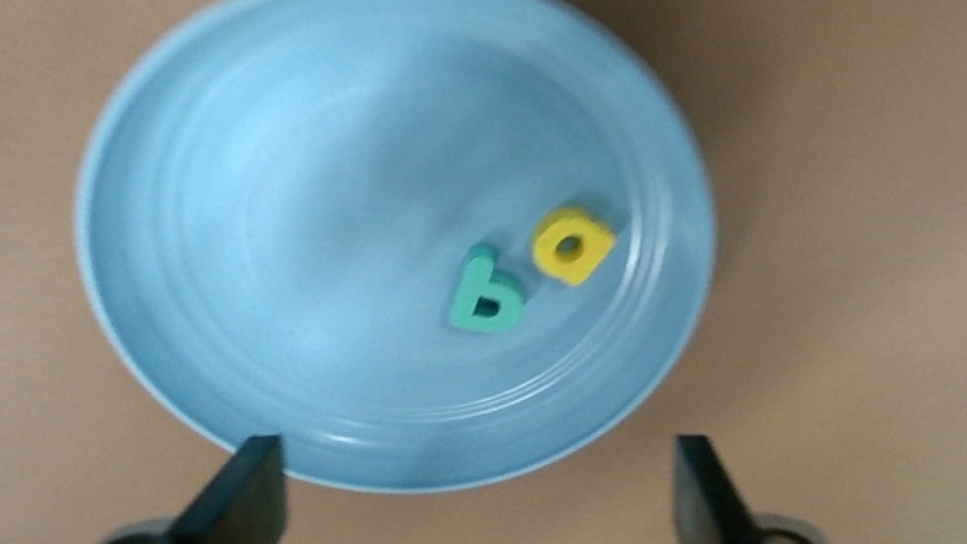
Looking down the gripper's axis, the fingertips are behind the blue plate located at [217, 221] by six centimetres.
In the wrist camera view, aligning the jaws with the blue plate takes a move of nine centimetres left and five centimetres up.
